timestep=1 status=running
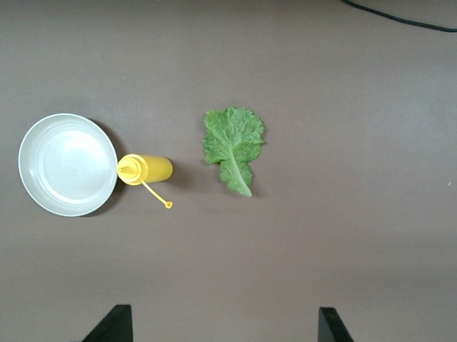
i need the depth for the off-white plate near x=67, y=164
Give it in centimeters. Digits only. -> 63.0
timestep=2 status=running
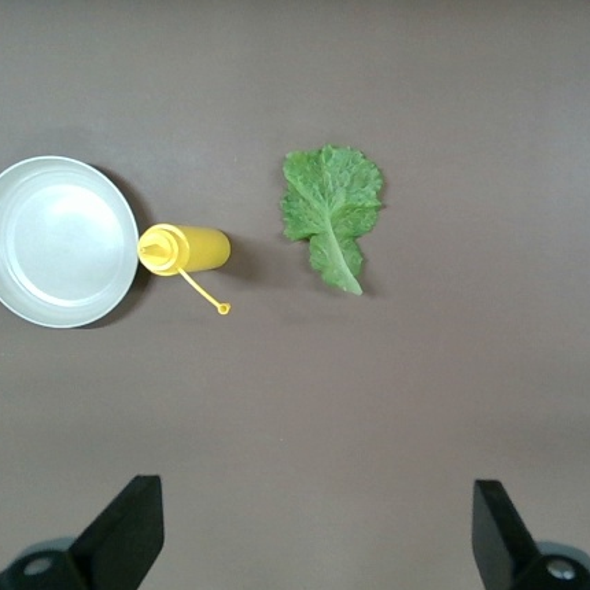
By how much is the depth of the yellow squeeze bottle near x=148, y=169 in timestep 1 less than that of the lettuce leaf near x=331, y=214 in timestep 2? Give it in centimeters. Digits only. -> 10.1
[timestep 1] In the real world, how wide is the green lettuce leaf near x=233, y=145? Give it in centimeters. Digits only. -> 10.7
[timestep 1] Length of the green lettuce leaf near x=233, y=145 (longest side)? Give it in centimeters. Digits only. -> 15.6
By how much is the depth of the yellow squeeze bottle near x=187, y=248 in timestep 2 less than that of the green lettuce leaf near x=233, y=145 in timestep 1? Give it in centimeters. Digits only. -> 10.3
